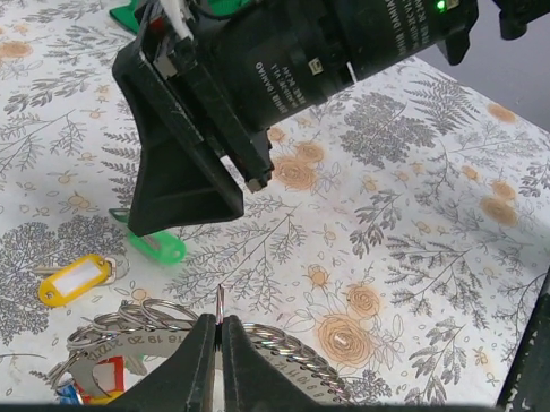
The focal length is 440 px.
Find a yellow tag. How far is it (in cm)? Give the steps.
Pixel: (87, 271)
Endpoints: (40, 300), (106, 260)
Apparent size = sqrt((106 - 40)**2 + (300 - 260)**2) = 77 px
Actual size ~ 4.9 cm
Distance = focal length * actual size / apparent size = 440 * 4.9 / 77 = 28.0 cm
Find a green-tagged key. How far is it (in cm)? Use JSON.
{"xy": [161, 246], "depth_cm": 30.9}
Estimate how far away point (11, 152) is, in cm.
34.6
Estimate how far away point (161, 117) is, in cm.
19.6
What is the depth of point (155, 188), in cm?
24.6
